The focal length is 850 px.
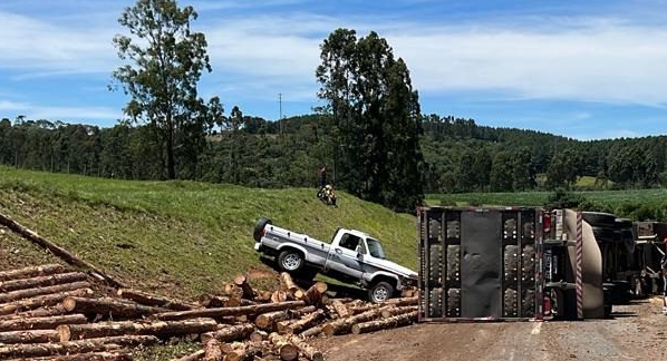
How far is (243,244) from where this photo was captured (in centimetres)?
2914

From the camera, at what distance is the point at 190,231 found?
27.6 metres

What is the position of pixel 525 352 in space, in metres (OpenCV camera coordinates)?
(3.12, 2.79, 13.52)

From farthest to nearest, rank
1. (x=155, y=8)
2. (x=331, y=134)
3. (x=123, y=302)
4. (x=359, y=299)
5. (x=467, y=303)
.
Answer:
1. (x=331, y=134)
2. (x=155, y=8)
3. (x=359, y=299)
4. (x=467, y=303)
5. (x=123, y=302)

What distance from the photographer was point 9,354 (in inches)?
439

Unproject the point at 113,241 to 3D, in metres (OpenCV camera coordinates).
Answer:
(-5.61, 1.57, 22.10)

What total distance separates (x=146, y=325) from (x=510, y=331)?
23.6 feet

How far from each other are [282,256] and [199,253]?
2.50 m

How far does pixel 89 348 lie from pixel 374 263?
13.6 m

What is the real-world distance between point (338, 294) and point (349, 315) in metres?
6.92

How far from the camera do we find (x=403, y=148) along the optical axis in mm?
68030

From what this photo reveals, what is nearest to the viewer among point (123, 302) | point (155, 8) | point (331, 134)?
point (123, 302)

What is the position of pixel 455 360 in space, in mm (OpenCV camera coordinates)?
(1883, 2781, 12931)

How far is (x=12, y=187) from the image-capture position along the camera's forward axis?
73.3 feet

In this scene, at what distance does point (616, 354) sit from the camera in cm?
1296

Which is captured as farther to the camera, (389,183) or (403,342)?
(389,183)

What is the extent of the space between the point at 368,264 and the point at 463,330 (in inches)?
308

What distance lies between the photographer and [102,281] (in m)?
18.1

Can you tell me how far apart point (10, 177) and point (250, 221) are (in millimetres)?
10122

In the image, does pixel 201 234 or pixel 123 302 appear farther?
pixel 201 234

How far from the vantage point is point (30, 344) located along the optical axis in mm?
11729

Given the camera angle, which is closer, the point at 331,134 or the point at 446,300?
the point at 446,300

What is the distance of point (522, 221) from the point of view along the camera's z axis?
19.2 m
